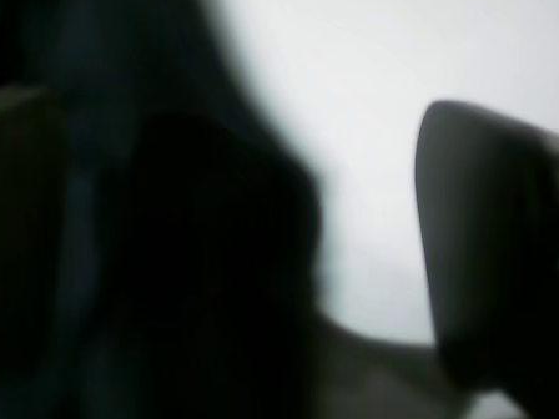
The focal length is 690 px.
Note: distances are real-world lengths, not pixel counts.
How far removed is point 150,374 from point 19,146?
48mm

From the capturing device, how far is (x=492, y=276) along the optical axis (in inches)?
3.31

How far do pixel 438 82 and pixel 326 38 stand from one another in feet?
0.08

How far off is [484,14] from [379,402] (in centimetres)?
7.5

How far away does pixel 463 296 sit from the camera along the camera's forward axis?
0.297 ft

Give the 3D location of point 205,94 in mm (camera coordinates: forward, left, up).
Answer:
(116, 13, 20)

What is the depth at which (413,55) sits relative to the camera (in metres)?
0.13

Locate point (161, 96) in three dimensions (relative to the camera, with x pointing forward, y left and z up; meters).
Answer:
(0.115, 0.020, 0.019)

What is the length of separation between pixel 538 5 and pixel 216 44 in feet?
0.19

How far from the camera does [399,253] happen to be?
0.13 m

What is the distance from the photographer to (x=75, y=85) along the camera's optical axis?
0.12 m

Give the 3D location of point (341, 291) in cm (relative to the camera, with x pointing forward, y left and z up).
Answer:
(12.7, -1.1, -1.5)

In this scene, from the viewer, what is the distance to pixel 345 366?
0.405ft

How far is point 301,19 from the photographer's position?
0.452 ft

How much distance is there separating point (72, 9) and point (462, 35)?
7.1 cm

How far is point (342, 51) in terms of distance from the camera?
0.14 meters

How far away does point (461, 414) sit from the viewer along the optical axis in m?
0.13
